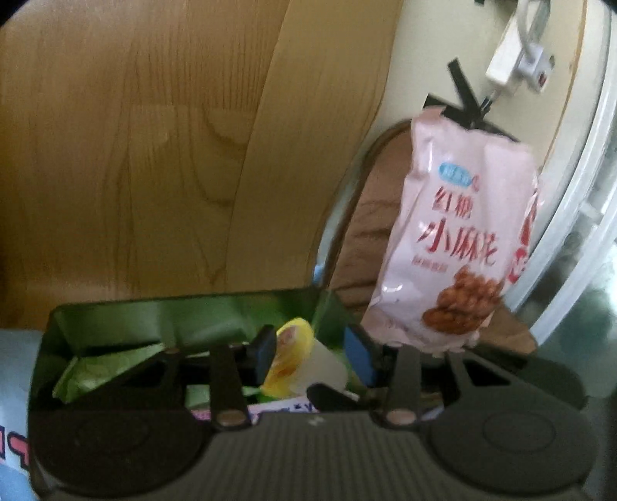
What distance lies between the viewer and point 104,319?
0.475 ft

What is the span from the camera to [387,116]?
0.229m

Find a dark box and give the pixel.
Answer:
(185, 308)

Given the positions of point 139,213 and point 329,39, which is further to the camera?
point 139,213

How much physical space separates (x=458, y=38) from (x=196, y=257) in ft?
1.114

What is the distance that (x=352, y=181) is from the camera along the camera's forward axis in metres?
0.254

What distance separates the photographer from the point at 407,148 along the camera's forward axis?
9.52 inches

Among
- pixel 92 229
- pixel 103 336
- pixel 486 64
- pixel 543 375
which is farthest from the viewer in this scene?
pixel 486 64

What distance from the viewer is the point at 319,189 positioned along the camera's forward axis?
24.1cm

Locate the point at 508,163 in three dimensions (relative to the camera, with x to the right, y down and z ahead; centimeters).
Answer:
(19.3, -10.2, 22.8)

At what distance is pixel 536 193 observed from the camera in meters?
0.245

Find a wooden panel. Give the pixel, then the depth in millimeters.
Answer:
[154, 154], 169 millimeters

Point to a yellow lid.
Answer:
(305, 357)

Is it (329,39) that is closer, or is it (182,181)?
(329,39)

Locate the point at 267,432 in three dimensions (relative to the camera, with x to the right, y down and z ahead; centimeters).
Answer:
(-1.0, 3.6, 5.3)

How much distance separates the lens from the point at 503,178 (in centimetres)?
23.1

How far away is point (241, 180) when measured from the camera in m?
0.211

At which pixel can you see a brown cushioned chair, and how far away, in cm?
[374,216], 27.8 cm

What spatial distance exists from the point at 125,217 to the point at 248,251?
11.8cm

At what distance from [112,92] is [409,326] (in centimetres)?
32.8

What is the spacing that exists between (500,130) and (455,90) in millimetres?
96

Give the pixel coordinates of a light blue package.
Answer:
(16, 385)
